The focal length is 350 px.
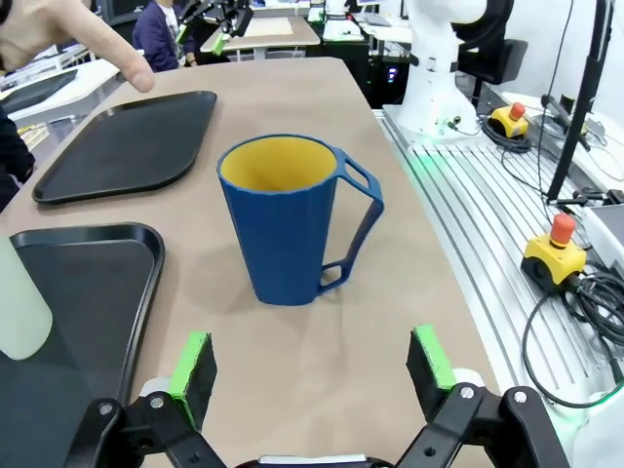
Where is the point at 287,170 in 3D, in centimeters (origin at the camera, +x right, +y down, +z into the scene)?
(-1.8, -5.2, 25.8)

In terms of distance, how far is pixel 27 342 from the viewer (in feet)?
0.728

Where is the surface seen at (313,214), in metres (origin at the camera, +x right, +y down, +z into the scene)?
(0.001, -0.016, 0.215)

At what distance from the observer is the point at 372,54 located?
2419mm

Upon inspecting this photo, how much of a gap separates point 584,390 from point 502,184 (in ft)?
1.529

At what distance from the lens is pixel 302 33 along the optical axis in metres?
1.749

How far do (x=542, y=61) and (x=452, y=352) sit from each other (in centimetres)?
257.1

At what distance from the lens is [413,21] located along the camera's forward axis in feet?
2.208

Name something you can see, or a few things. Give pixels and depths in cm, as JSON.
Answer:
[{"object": "mug", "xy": [288, 235], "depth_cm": 22.2}, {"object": "tumbler", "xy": [19, 312], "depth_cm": 21.1}]

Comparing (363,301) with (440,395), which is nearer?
(440,395)

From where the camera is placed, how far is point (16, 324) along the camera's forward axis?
0.209 m

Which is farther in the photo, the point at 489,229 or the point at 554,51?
the point at 554,51

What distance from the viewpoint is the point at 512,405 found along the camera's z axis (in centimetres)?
8.4

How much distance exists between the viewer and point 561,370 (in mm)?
355

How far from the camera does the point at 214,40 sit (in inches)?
65.47

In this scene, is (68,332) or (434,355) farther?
(68,332)

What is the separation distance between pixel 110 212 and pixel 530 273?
59.5 centimetres

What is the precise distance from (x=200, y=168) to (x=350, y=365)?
0.322m
